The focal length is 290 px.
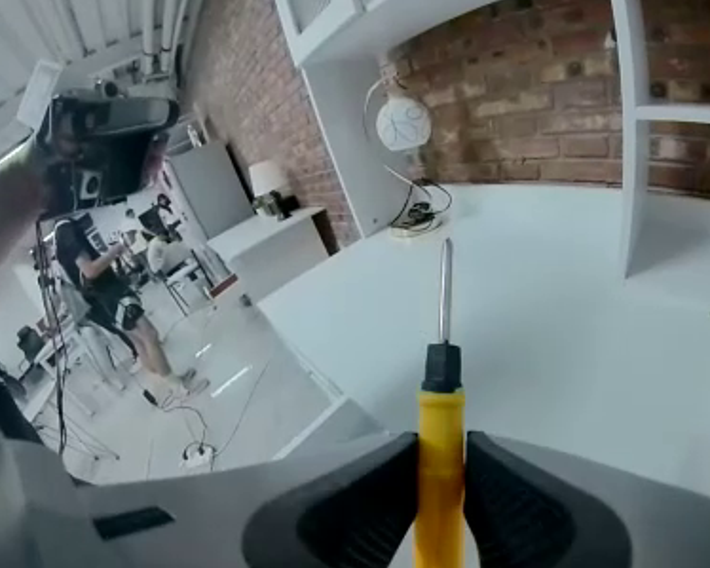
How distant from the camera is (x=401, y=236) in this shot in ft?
2.64

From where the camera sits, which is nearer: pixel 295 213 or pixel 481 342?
pixel 481 342

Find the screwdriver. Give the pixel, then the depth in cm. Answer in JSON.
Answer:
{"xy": [439, 517], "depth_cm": 9.0}

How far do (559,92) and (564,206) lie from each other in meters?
0.28

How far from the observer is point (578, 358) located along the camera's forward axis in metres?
0.26

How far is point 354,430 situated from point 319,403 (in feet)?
3.42

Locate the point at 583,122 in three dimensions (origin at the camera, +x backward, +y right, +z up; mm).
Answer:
(-459, 482, 386)

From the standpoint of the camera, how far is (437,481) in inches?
3.69

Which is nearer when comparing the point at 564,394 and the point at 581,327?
the point at 564,394

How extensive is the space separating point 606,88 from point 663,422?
0.65 metres

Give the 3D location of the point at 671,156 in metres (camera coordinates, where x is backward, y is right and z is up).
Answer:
(-0.325, 0.614, 0.289)

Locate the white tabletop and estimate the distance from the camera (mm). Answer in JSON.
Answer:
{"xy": [602, 346], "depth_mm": 250}

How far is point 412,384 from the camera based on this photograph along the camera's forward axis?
1.140 feet

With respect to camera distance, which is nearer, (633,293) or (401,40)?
(633,293)

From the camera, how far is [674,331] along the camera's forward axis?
0.20 metres

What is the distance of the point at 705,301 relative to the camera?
0.19 meters

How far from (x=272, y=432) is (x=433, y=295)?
127.4 cm

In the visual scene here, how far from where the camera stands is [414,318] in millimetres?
466

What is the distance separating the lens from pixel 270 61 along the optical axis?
140.6cm
